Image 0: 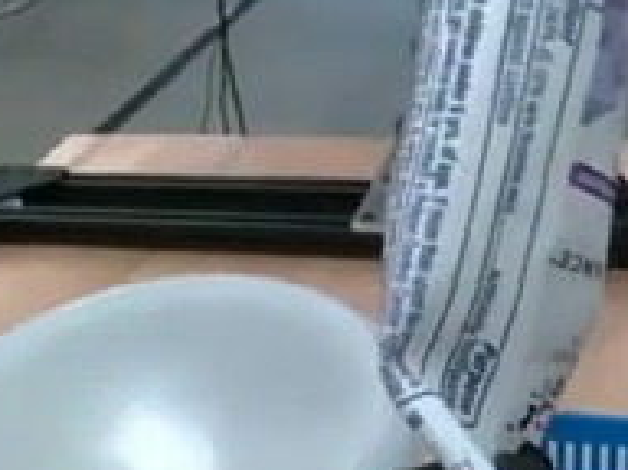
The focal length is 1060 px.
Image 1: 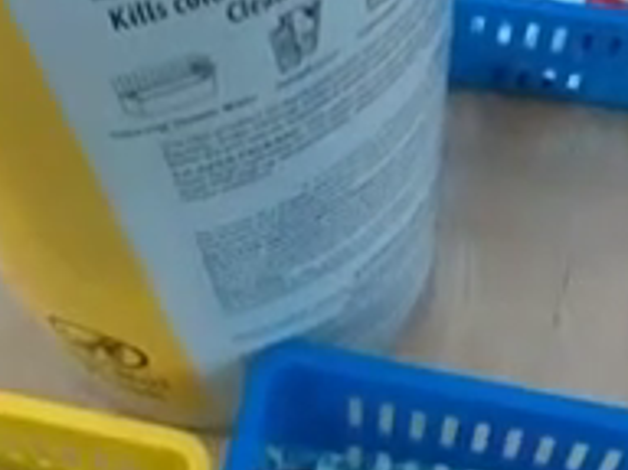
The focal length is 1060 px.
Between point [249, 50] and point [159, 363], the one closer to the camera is point [249, 50].
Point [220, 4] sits 124 mm from the camera.
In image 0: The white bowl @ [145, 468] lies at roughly 194 mm from the camera.
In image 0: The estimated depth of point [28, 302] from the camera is 678 mm.
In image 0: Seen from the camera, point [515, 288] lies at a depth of 107 mm.
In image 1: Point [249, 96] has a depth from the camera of 141 mm.
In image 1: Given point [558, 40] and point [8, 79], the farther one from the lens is point [558, 40].
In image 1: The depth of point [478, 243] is 291 mm.
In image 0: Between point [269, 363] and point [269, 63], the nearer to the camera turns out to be point [269, 363].
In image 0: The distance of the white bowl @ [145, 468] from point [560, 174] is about 115 mm.
